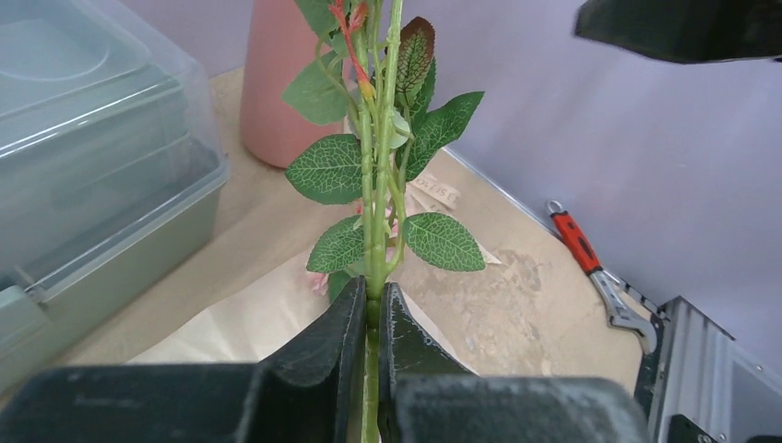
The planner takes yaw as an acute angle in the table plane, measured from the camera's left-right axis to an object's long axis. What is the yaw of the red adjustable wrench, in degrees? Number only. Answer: 63
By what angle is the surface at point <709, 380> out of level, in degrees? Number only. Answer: 3
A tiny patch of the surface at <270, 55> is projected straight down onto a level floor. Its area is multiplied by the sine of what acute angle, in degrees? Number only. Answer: 6
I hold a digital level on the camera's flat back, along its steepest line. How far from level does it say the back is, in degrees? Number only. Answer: 40
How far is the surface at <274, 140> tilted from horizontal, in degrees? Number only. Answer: 86
